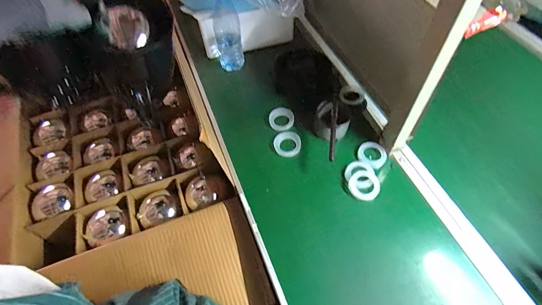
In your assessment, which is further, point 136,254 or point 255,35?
point 255,35

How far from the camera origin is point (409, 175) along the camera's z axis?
0.654 meters

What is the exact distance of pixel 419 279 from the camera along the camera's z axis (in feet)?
1.778

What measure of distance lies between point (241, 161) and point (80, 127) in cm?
47.1

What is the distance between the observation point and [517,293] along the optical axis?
1.765ft

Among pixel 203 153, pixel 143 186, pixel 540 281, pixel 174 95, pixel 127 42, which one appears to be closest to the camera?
pixel 127 42

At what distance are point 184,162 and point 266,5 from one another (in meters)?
0.423

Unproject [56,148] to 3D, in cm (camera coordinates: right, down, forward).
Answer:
(-53.6, -1.0, 78.7)

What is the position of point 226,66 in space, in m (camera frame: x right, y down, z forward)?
(-0.119, -0.230, 0.839)

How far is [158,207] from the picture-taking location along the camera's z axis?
0.708 meters

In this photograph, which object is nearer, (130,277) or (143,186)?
(130,277)

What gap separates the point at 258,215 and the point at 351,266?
21.2 centimetres

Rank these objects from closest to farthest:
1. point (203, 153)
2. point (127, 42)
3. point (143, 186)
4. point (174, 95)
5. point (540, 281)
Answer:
1. point (127, 42)
2. point (540, 281)
3. point (143, 186)
4. point (203, 153)
5. point (174, 95)

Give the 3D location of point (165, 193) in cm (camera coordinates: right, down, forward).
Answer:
(-24.1, 9.2, 71.6)

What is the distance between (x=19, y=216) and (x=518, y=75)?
1372mm

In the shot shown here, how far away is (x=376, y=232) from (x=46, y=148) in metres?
0.802

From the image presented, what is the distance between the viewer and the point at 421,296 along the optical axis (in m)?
0.527

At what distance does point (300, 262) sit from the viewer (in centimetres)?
62.6

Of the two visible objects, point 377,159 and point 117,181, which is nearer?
point 377,159

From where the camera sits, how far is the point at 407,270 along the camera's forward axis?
1.809 ft

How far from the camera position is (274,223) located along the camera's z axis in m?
0.667

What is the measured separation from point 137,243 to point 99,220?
135 mm

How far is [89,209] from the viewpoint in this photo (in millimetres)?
684
